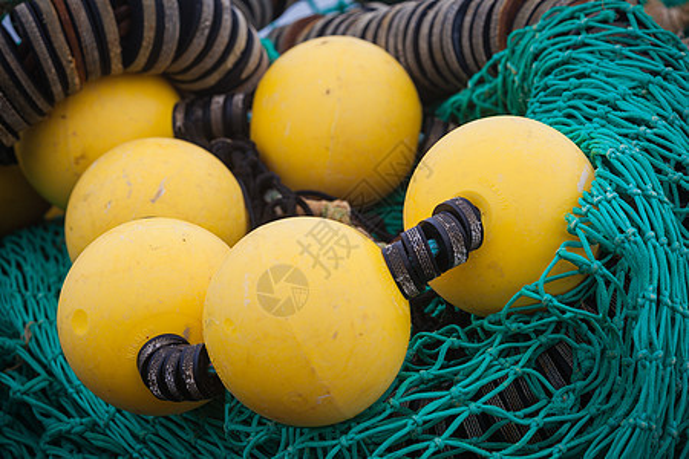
Width of the yellow plastic sphere at column 305, row 322 please.
Around 19.9 centimeters.

what depth is the blurred background buoy at column 506, row 204 at
Around 106.7 centimeters.

Please compute the straight-line distance between the blurred background buoy at column 506, row 204 and the yellow plastic sphere at column 305, row 322.
Around 24.1 centimeters.

How wide should I open the fingers to get around the blurred background buoy at column 506, row 204?
Around 19.9 centimeters.

